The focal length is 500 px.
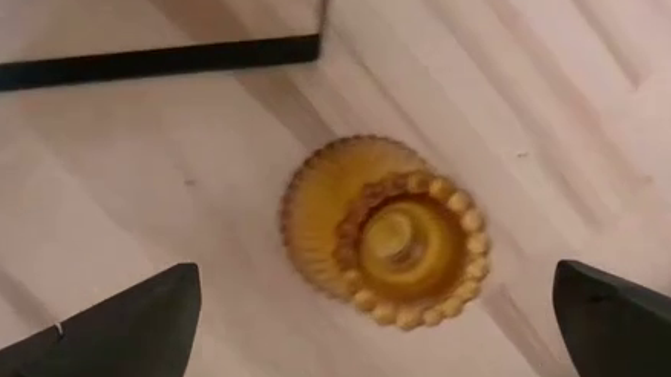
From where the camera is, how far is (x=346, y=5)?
20.6cm

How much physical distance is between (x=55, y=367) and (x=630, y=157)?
0.228m

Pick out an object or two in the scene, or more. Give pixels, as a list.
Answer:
- amber glass holder [386, 232]

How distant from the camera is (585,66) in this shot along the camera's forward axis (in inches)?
8.40

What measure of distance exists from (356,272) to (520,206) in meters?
0.117

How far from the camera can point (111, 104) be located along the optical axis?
0.657ft

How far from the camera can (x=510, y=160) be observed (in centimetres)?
21.2

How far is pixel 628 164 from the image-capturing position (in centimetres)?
21.5

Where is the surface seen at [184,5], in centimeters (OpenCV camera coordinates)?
(-6.1, -7.4, 20.2)

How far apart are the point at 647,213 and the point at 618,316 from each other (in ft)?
0.515

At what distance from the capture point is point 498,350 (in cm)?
21.3

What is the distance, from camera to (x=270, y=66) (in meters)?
0.204

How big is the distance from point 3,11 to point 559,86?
0.755ft

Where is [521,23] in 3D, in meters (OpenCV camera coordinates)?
(0.079, -0.070, 0.211)

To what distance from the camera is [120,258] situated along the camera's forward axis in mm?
201
